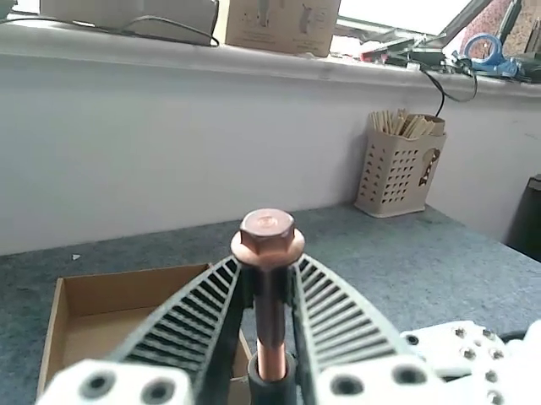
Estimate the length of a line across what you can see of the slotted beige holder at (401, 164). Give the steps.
Physical span: about 13.4 cm
Edge pixels: (364, 160), (434, 171)
Span in the image = sqrt((434 - 364)^2 + (171 - 160)^2) = 71 px
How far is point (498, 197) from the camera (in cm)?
96.9
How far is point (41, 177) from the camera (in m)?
0.449
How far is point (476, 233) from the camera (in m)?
0.699
